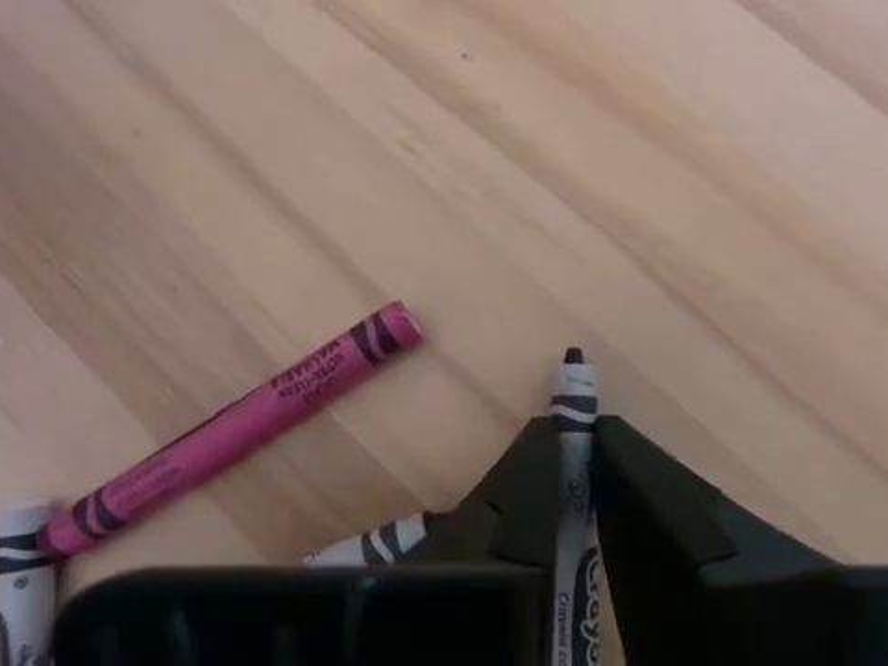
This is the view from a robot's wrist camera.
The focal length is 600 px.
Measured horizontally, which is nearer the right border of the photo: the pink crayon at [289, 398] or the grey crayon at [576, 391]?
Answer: The grey crayon
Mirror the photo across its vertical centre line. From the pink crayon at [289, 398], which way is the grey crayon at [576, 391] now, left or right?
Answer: Left
